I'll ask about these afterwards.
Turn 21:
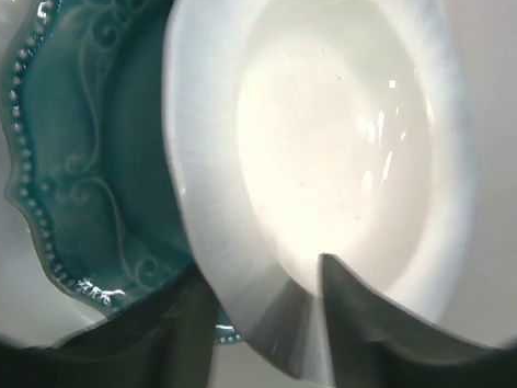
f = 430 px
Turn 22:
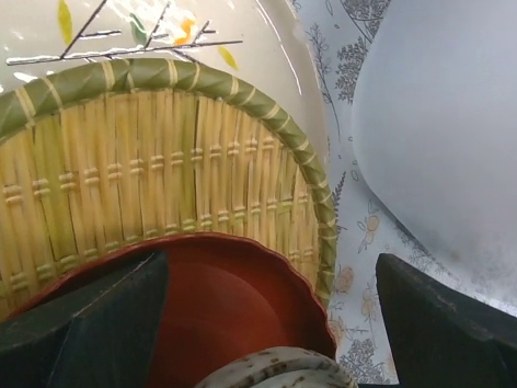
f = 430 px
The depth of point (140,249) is 14.8 cm.
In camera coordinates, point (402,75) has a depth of 22.4 cm.
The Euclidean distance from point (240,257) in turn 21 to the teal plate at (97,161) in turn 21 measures 7.5 cm.
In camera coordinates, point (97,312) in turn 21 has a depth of 21.9 cm.
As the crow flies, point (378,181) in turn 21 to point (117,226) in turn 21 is 12.6 cm.
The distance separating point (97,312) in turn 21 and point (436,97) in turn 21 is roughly 20.0 cm.
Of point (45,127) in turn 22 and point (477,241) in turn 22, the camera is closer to point (45,127) in turn 22.
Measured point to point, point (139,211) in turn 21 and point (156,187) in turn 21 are 1.2 cm apart.
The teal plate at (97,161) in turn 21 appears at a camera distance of 16.8 cm.
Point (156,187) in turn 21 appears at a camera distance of 18.7 cm.
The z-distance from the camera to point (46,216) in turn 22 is 13.1 cm.
